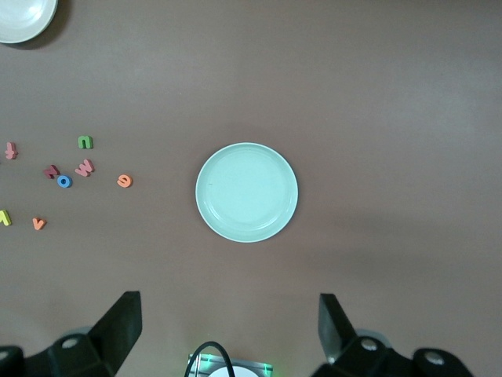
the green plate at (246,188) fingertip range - 45 cm
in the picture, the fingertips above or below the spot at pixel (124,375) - above
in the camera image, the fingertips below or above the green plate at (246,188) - below
